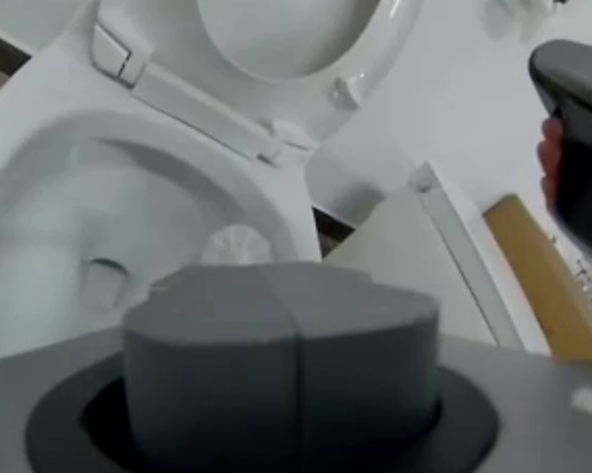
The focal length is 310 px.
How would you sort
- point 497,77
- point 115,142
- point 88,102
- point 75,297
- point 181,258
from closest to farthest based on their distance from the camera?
1. point 88,102
2. point 115,142
3. point 75,297
4. point 181,258
5. point 497,77

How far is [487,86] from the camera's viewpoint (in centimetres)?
83.5

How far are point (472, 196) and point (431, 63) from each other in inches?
26.58

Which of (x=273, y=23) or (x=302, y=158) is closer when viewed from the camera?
(x=273, y=23)

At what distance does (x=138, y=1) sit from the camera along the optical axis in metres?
0.234

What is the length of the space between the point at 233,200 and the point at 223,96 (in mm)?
130

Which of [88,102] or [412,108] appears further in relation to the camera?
[412,108]

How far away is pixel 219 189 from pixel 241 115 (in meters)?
0.100

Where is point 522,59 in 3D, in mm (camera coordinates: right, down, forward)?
(725, -504, 771)

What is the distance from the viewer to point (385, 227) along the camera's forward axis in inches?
34.93

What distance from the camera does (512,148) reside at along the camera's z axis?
106.3cm

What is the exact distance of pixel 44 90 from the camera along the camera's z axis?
0.662 ft

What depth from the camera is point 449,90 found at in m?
0.829

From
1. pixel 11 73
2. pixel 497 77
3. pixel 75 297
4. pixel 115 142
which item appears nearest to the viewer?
pixel 115 142

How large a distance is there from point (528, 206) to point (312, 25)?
152.8 centimetres

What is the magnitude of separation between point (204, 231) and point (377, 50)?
342 millimetres

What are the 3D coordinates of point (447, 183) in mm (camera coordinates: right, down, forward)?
(429, -135, 845)

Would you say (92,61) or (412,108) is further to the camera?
(412,108)

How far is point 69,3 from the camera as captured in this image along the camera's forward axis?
44.9cm

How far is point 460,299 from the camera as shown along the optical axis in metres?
0.662

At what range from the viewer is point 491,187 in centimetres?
122.1

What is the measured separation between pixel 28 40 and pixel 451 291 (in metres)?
1.152

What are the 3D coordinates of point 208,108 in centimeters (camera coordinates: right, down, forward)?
(-9.8, -14.3, 32.2)
